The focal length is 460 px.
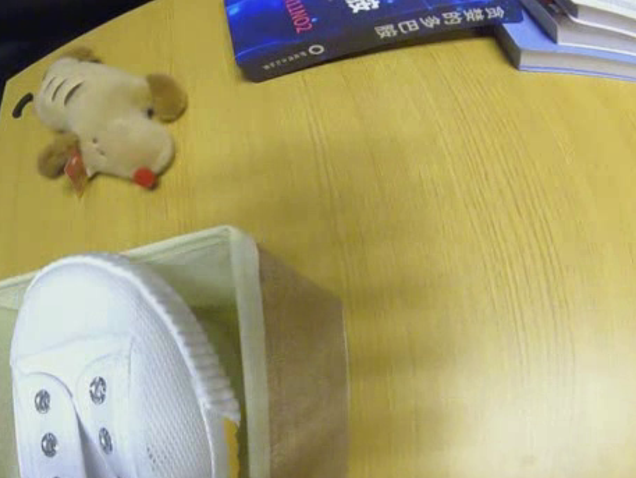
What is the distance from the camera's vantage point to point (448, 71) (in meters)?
0.386

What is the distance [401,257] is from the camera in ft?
1.123

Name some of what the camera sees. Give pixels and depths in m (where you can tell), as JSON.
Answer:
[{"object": "open storage box", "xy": [291, 376]}, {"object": "plush toy", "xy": [107, 119], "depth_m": 0.402}, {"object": "white shoe", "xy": [118, 390], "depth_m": 0.122}]

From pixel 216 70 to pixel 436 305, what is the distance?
0.352 meters

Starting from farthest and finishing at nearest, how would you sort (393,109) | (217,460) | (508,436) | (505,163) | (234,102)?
(234,102) > (393,109) > (505,163) > (508,436) > (217,460)

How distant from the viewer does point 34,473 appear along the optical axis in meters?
0.120

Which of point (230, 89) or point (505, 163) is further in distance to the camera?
point (230, 89)

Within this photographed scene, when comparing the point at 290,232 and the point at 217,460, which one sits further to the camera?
the point at 290,232

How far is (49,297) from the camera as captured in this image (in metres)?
0.144

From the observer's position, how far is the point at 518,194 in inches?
13.12

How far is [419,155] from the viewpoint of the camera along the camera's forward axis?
1.202 feet

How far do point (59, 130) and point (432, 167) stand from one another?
0.411 meters

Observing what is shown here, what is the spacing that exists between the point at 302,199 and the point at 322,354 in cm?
17.0

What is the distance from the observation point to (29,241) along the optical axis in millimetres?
473

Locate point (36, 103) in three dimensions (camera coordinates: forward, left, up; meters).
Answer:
(0.466, 0.320, 0.212)

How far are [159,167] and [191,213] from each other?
64 millimetres

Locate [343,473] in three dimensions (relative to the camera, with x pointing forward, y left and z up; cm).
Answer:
(27.8, -2.6, -18.0)

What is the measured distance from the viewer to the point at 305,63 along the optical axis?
0.413 m
